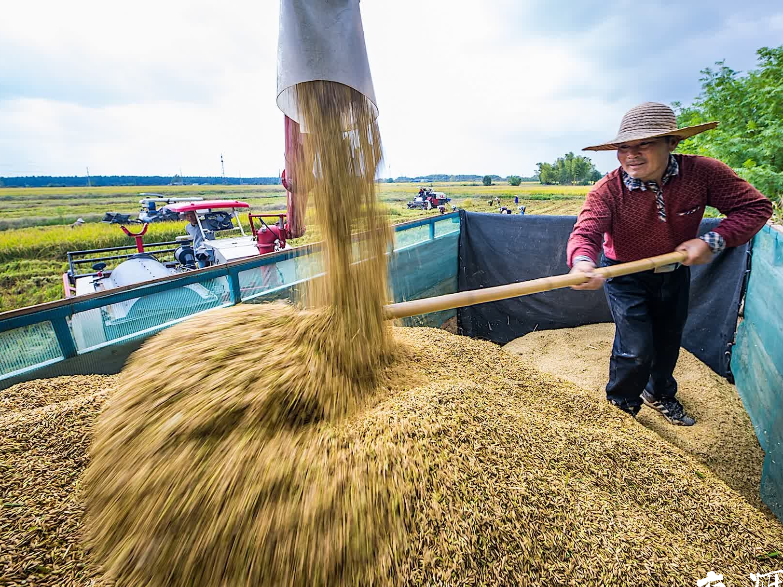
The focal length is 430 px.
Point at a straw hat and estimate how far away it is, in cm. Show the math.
Pixel: (650, 126)
Edge pixels: (582, 148), (717, 122)
Size in the image = √((717 − 582)² + (148 − 122)²) = 137 px
Real size ≈ 45.7 cm
Depth = focal length × real size / size in the image = 430 × 45.7 / 137 = 143.4 cm
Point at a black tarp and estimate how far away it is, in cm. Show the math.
Pixel: (574, 308)
Edge pixels: (460, 264), (735, 311)
Size in the image = √((735 − 460)² + (311 − 264)²) = 279 px
Real size ≈ 188.6 cm
Depth = focal length × real size / size in the image = 430 × 188.6 / 279 = 290.7 cm
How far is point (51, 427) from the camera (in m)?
1.066
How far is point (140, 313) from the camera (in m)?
1.596
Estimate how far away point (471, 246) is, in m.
3.144
